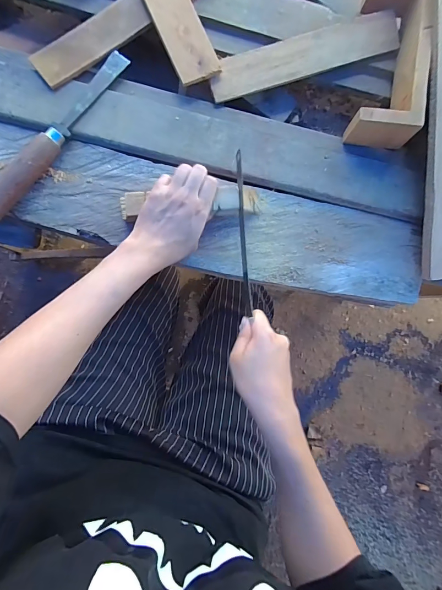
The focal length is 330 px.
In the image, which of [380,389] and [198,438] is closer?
[198,438]

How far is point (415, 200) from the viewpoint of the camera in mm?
455

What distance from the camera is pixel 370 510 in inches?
47.02

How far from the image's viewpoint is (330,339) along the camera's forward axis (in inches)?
46.40

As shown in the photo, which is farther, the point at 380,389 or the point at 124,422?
the point at 380,389

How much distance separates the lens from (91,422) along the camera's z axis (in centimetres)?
41.5

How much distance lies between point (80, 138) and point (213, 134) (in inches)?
6.53

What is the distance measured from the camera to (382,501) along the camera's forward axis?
120.6 centimetres

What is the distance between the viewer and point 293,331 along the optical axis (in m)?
1.148

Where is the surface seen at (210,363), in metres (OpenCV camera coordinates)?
(-0.018, 0.107, 0.525)

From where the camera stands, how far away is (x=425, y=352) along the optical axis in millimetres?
1241

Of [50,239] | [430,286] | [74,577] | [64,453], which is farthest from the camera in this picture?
[50,239]

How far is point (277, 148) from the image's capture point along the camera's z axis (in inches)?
17.08

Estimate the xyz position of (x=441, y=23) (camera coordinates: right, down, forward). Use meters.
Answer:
(0.261, -0.323, 0.394)

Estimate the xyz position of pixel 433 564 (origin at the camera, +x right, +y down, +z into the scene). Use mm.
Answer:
(745, 947, 1243)

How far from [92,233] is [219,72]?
0.261m

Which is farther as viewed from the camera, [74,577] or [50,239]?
[50,239]

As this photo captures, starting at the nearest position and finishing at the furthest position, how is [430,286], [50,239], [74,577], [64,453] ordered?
[74,577]
[64,453]
[430,286]
[50,239]

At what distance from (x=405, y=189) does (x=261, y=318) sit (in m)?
0.278

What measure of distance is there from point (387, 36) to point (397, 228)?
0.261m

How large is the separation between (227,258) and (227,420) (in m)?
0.228

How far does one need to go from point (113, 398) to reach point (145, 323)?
12.1 centimetres

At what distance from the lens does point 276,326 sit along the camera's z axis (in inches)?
44.59
